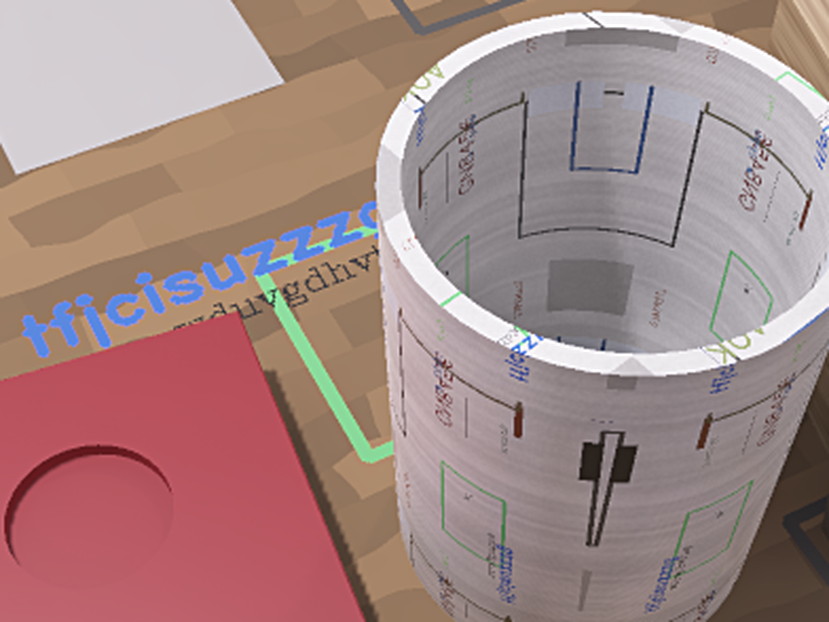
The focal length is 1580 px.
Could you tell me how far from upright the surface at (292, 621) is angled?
90 deg
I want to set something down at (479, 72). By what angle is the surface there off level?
88 deg
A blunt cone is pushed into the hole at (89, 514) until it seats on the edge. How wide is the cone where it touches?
33 millimetres
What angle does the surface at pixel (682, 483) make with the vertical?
2 deg
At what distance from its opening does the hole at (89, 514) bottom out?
4 millimetres
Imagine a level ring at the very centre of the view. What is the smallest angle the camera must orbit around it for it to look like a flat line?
51 deg
